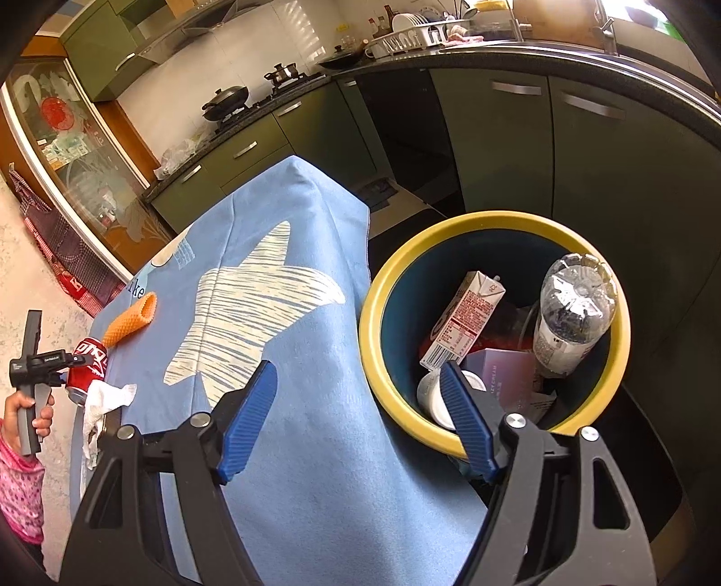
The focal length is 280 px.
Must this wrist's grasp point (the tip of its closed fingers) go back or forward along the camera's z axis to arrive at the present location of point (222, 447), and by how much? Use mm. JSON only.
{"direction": "back", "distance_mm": 65}

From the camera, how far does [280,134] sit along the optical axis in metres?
1.30

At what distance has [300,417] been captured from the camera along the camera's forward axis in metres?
0.15

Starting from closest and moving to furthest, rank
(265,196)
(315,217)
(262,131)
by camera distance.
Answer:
(315,217)
(265,196)
(262,131)

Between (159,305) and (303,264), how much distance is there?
0.27 meters

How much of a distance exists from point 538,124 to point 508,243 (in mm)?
389

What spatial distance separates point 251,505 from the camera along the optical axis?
123 millimetres

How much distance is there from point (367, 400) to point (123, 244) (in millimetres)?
1363

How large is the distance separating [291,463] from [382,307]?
6.09 inches

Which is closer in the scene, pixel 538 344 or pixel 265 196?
pixel 538 344

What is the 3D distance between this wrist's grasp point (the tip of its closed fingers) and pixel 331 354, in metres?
0.05

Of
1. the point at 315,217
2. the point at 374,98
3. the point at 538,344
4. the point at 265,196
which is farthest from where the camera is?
the point at 374,98

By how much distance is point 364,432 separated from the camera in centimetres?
13.9

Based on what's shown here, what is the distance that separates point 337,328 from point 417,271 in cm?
12.6

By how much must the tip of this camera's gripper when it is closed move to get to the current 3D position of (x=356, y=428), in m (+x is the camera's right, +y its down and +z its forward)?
(-0.002, 0.036, 0.009)

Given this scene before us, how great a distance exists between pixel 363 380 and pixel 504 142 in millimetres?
665

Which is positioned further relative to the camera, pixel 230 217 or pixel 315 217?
pixel 230 217

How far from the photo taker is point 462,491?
160 millimetres

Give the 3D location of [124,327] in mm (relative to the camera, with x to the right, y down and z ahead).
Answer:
(-358, 48, 312)

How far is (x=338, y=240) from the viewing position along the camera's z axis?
0.975 ft

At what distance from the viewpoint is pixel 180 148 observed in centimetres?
135.9

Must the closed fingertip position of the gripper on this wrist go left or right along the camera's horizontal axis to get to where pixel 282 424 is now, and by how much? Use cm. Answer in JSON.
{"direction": "left", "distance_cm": 4.7}

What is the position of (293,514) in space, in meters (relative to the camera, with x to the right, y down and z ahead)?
(-0.035, 0.120, 0.114)

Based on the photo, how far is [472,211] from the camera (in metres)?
0.92

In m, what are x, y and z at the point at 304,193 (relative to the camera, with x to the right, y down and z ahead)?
(-0.068, -0.132, 0.339)

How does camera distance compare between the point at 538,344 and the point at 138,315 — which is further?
the point at 138,315

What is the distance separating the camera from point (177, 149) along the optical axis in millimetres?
1355
